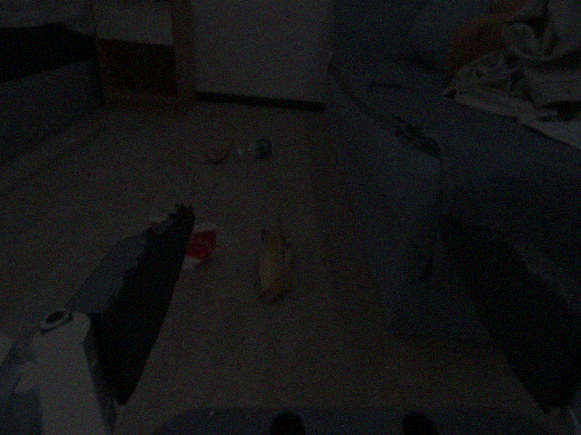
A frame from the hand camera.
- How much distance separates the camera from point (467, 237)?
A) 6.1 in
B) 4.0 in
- B
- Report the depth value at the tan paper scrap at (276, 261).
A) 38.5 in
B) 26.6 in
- B
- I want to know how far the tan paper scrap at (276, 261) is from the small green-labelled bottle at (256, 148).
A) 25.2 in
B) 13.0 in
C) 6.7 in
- A
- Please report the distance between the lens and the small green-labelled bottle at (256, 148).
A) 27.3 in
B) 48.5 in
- B
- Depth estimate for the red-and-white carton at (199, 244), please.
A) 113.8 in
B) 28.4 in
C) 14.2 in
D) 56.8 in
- B
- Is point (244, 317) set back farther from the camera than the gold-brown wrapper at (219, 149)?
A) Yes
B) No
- B
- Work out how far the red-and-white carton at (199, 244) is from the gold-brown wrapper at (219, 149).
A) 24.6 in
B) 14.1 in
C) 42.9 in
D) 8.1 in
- A
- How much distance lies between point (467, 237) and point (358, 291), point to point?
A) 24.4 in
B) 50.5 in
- A
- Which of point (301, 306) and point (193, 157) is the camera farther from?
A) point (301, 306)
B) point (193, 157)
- B
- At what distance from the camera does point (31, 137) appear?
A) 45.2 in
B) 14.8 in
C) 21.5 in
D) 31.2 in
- A
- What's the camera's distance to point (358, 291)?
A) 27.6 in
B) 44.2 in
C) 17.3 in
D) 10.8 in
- A
